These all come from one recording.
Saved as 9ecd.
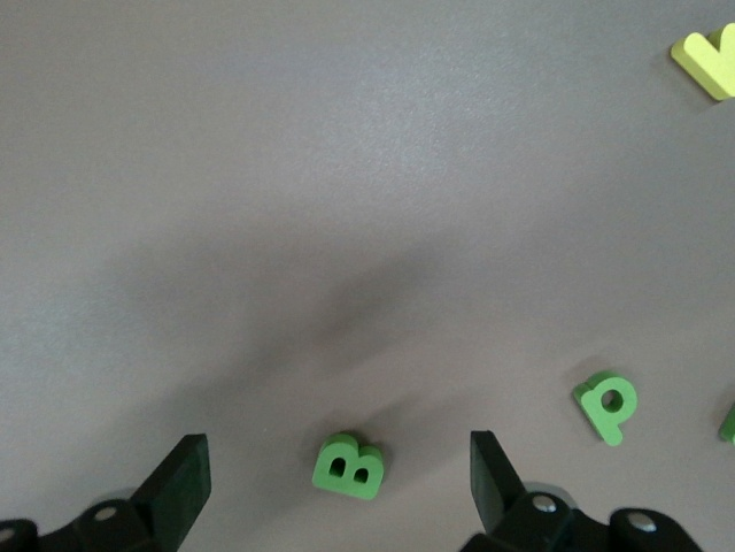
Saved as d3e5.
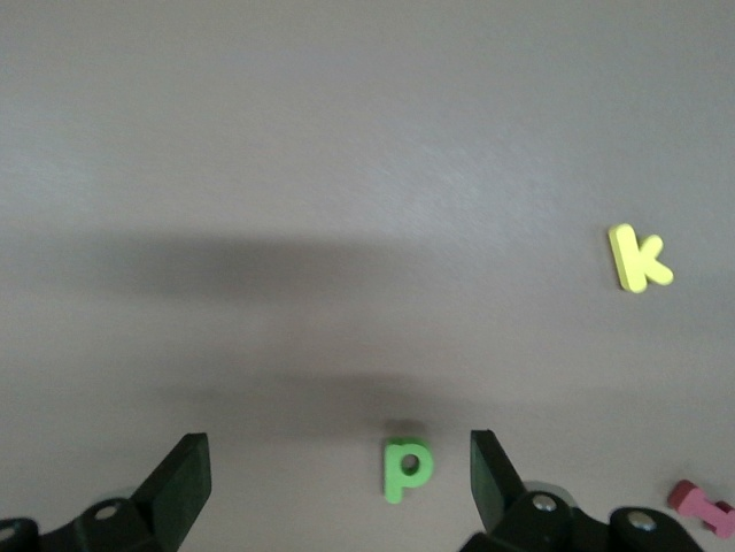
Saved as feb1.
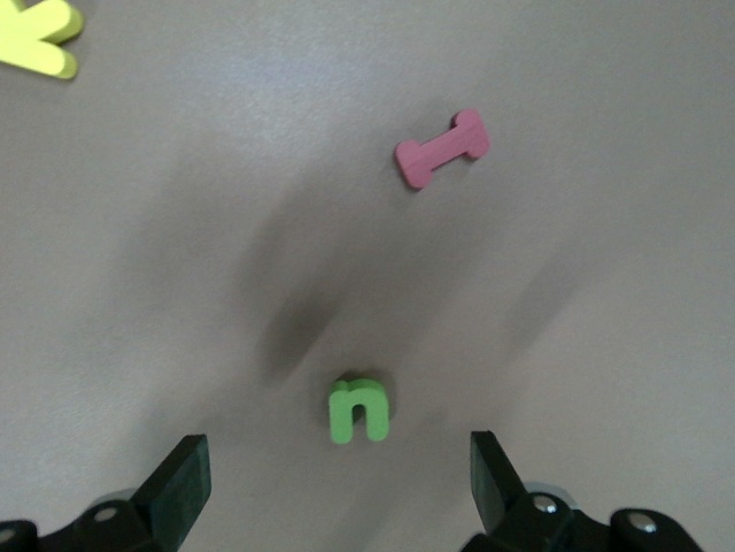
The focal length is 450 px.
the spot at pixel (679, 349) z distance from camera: 0.19 m
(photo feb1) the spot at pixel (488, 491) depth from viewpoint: 0.12 m
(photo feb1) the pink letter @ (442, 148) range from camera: 0.15 m
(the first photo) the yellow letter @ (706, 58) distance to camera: 0.18 m
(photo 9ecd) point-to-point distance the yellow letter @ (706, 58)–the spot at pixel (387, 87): 0.13 m
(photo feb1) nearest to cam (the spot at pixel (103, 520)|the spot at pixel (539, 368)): the spot at pixel (103, 520)
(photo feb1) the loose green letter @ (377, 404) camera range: 0.17 m
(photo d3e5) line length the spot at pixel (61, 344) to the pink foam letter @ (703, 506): 0.34 m
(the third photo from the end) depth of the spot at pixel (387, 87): 0.18 m
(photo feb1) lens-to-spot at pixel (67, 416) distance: 0.17 m
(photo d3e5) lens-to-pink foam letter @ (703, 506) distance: 0.23 m
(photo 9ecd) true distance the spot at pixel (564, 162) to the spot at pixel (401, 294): 0.09 m
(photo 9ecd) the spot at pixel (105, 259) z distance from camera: 0.19 m
